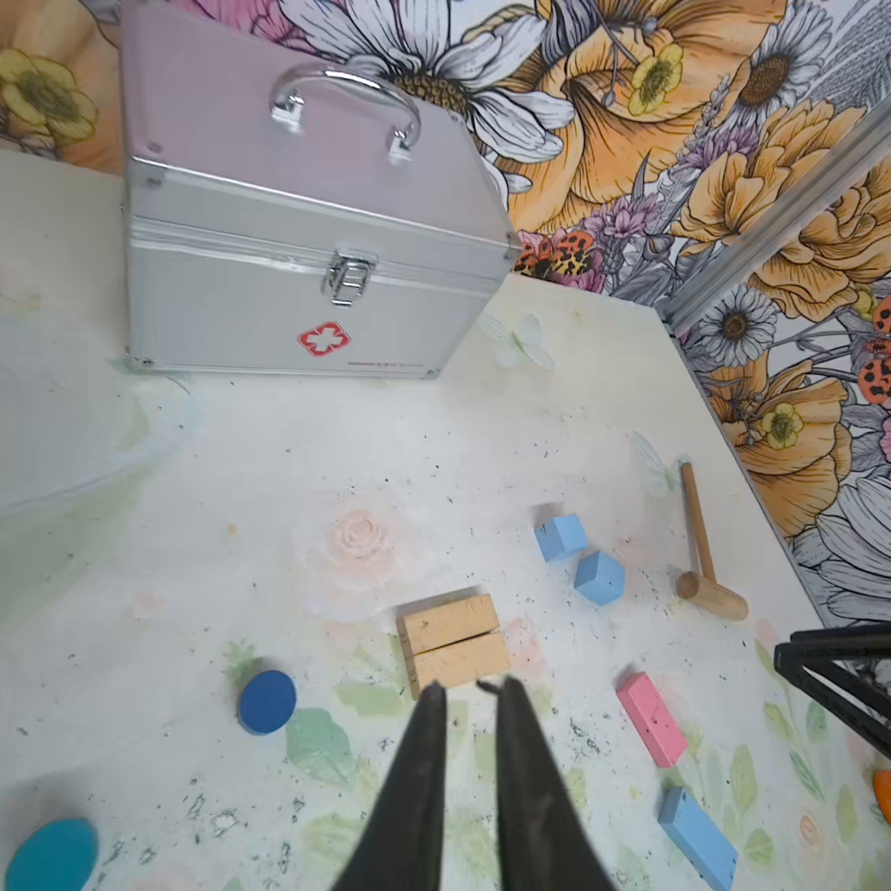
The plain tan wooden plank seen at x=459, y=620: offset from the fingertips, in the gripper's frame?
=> Left: 7 mm, down: 192 mm, forward: 207 mm
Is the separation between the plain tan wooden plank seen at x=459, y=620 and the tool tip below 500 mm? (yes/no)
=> Yes
